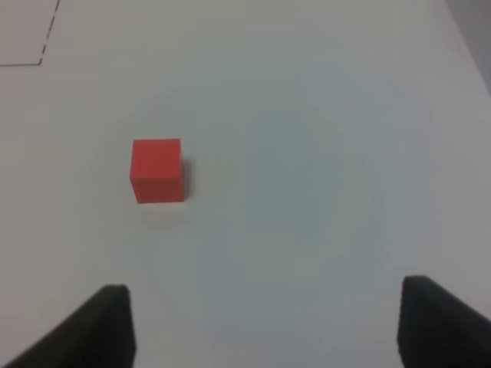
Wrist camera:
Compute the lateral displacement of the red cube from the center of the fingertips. 7 cm left
